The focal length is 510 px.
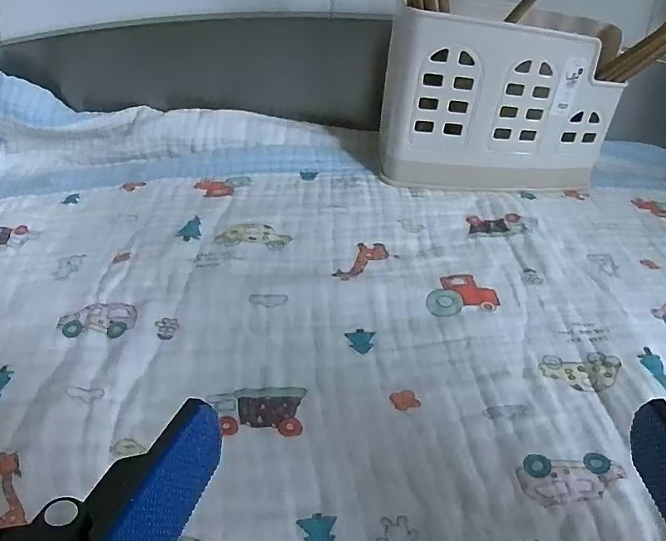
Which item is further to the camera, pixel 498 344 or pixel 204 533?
pixel 498 344

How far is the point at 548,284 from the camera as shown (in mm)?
308

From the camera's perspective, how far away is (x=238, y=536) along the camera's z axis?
187mm

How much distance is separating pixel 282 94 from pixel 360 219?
0.505ft

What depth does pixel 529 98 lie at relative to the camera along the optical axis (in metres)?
0.344

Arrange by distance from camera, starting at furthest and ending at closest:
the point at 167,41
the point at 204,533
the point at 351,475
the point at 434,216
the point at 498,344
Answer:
1. the point at 167,41
2. the point at 434,216
3. the point at 498,344
4. the point at 351,475
5. the point at 204,533

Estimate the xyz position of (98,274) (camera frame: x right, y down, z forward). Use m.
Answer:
(-0.152, 0.003, 0.304)

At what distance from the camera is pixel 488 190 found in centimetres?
39.5

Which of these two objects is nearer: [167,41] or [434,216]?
[434,216]

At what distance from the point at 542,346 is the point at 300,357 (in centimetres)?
13.4

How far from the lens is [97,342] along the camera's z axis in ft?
0.862

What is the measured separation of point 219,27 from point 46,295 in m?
0.255

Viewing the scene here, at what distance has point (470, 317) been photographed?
0.935 ft

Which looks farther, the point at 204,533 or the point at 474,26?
the point at 474,26

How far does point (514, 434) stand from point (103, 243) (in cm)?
28.3

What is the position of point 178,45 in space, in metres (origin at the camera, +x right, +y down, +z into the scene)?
(-0.140, -0.190, 0.398)

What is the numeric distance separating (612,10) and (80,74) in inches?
20.32

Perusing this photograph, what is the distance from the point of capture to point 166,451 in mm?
94

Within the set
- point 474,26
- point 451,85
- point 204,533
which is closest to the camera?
point 204,533

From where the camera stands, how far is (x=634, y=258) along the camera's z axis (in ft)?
1.093

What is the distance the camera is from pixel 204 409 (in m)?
0.112

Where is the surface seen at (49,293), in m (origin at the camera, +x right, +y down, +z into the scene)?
(-0.183, 0.015, 0.290)

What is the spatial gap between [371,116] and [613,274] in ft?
0.831
